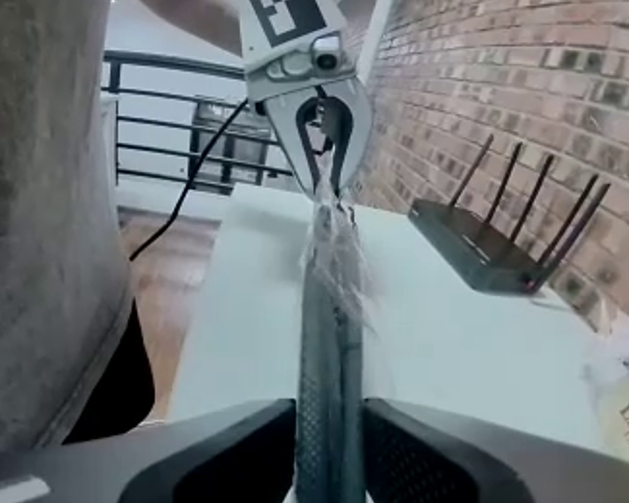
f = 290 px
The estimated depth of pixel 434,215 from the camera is 0.509 metres.
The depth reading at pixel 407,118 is 1.206 metres.
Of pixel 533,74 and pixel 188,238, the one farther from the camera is pixel 188,238.
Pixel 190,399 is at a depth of 0.175 metres.
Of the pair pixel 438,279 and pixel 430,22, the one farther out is pixel 430,22.
